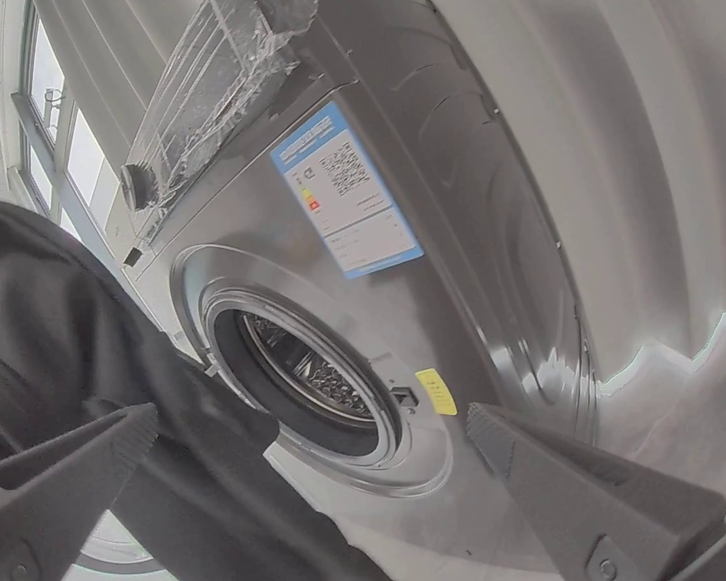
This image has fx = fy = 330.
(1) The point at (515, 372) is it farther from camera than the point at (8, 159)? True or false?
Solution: False
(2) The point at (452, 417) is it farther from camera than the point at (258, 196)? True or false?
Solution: True
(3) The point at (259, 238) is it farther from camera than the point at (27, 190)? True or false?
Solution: False
